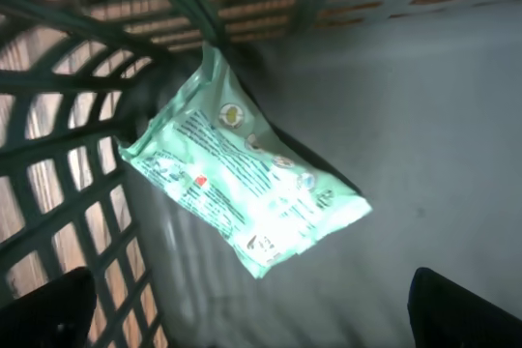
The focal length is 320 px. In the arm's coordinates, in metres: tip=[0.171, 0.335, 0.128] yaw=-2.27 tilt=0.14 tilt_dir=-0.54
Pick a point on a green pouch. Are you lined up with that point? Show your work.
Green pouch: at (210, 154)
Where the gripper would land: (248, 189)
Offset right in the image: about -0.020 m
Offset up in the image: about 0.021 m
Image right, in the arm's axes = (cos(yaw), sin(yaw)) = (cos(-2.27), sin(-2.27)) = (-0.644, -0.765)
Image up, in the arm's axes = (-sin(yaw), cos(yaw)) = (0.765, -0.644)
Move = offset right * image right + offset up * image up = -0.020 * (-0.644, -0.765) + 0.021 * (0.765, -0.644) = (0.029, 0.002) m
Target = tip + move = (0.171, 0.335) + (0.029, 0.002) = (0.200, 0.337) m
Distance to move = sqrt(0.029^2 + 0.002^2) = 0.029 m
Lined up (within 0.02 m)? 0.029 >= 0.02, so no
